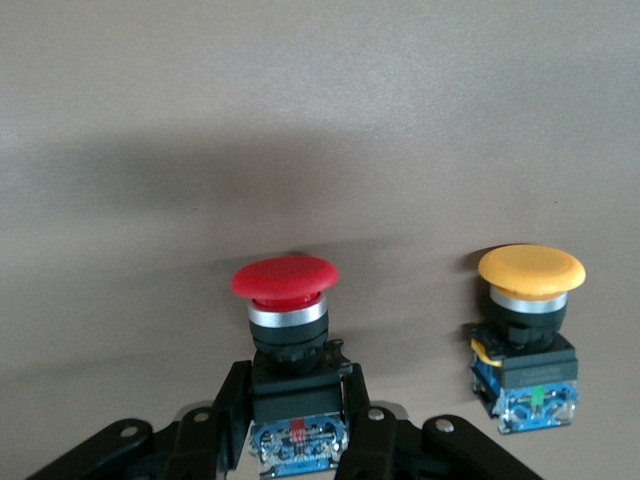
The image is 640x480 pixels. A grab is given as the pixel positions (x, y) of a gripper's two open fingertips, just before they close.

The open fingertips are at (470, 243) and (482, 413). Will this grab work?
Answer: Yes

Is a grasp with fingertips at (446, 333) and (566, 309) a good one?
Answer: Yes

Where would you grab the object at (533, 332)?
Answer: [[444, 338], [567, 320]]

